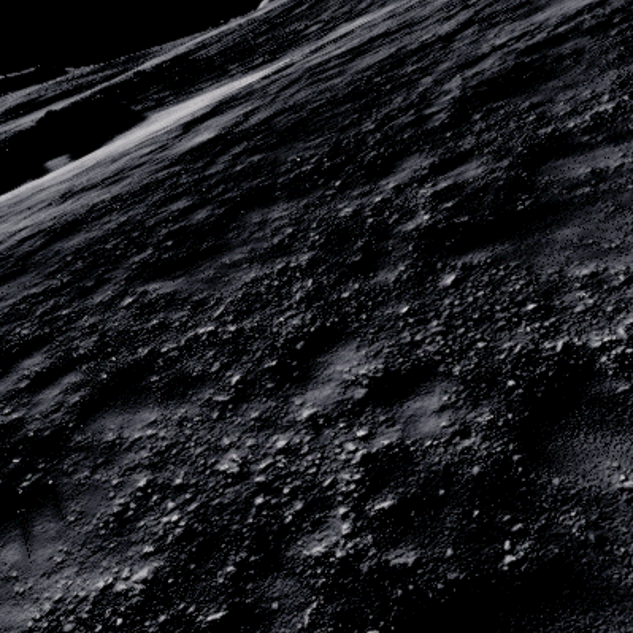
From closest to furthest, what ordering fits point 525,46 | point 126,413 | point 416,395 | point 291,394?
point 416,395 < point 291,394 < point 126,413 < point 525,46

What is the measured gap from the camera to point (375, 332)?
4.90 m

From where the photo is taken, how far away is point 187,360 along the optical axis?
5328 millimetres

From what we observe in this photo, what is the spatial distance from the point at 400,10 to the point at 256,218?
14303mm

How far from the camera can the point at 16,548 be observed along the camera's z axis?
3.81 meters

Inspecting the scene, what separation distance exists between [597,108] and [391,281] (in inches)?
159

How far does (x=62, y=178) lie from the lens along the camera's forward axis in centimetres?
1541

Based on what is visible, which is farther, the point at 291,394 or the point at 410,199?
the point at 410,199

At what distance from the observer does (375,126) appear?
9417 mm

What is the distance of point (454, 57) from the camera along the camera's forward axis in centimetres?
1104

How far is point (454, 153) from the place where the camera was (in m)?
7.54

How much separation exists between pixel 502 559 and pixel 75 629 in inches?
112

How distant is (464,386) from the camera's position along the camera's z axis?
13.3 ft

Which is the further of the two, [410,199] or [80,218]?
[80,218]

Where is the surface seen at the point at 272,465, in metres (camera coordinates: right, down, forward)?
(-0.36, 1.20, 3.87)

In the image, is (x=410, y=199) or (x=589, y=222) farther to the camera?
(x=410, y=199)

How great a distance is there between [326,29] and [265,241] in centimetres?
2869

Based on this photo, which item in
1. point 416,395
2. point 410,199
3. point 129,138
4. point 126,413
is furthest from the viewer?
point 129,138

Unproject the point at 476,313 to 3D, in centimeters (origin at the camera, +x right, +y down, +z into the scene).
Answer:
(143, 1, 475)

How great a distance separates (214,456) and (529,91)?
24.3 feet

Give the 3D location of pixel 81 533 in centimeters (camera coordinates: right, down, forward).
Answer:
(-190, 176, 377)

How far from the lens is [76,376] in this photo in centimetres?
565

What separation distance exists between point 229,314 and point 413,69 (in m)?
8.03
